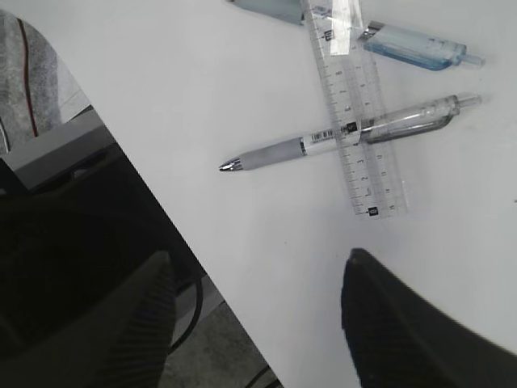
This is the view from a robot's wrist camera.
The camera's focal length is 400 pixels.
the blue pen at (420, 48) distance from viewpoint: 20.6 centimetres.
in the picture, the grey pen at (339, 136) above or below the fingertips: Above.
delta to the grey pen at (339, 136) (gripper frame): Right by 5.0 centimetres, up by 0.2 centimetres and forward by 11.5 centimetres.
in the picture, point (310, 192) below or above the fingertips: Above.
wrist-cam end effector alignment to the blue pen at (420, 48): Right by 8.7 centimetres and up by 4.9 centimetres.
